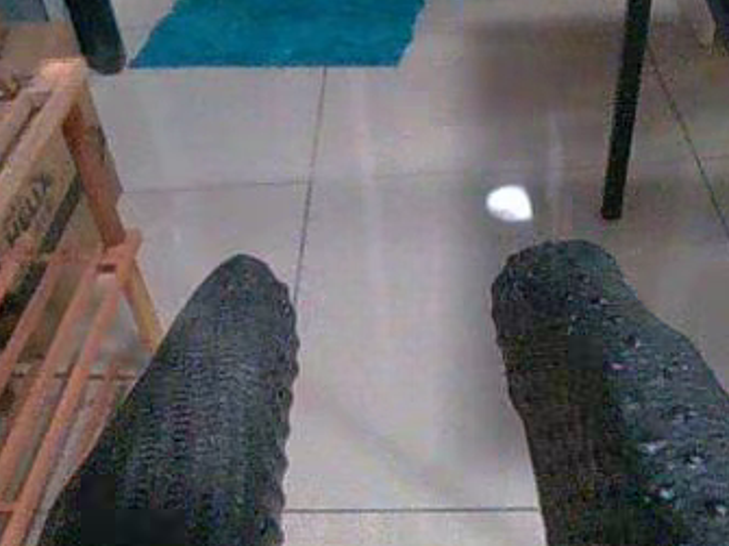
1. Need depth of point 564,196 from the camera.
Looks like 1213 mm.
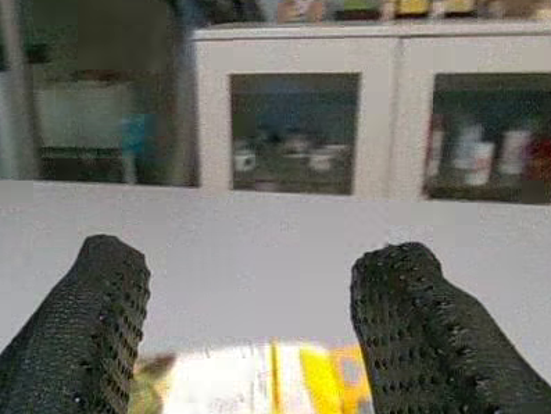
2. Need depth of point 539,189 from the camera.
Looks like 1115 mm.
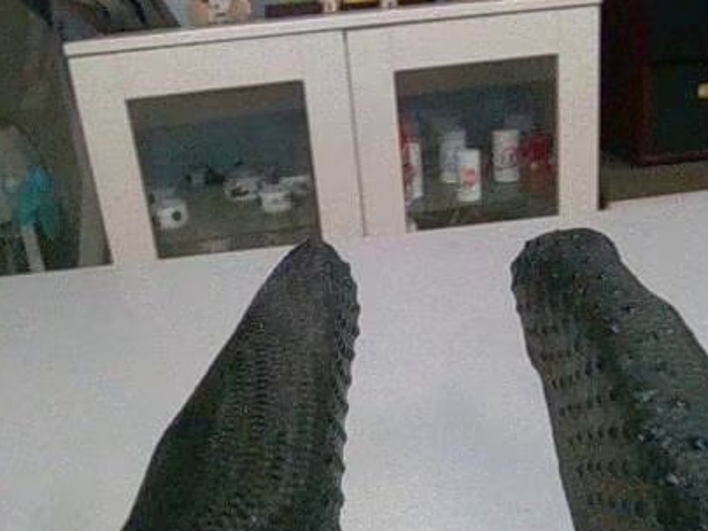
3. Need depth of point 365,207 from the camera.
Looks like 1038 mm.
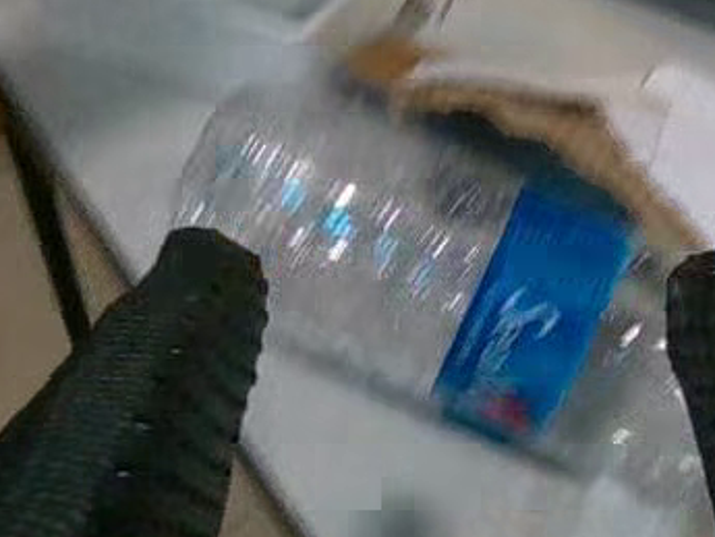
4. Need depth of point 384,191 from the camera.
Looks like 184 mm.
